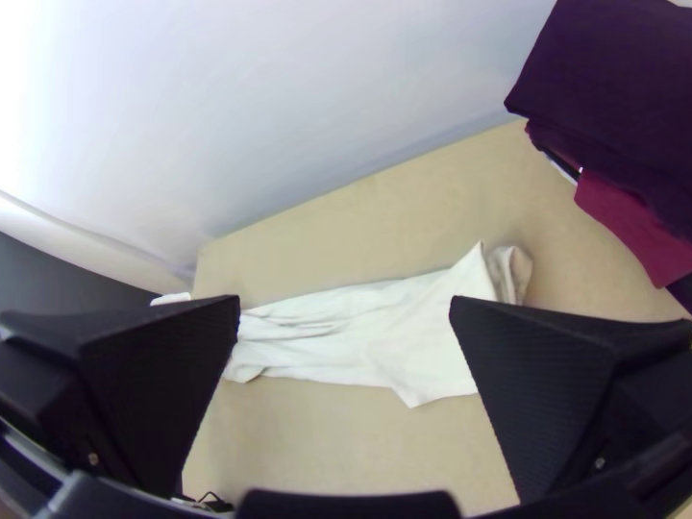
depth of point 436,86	42.0 centimeters.
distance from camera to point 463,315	9.7 centimeters.
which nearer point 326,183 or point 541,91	Point 541,91.
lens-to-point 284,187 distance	69.2 centimeters.
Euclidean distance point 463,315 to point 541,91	24.3 centimeters.
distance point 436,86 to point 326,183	32.1 centimeters.
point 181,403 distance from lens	6.8 centimeters.
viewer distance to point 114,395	4.7 centimeters.
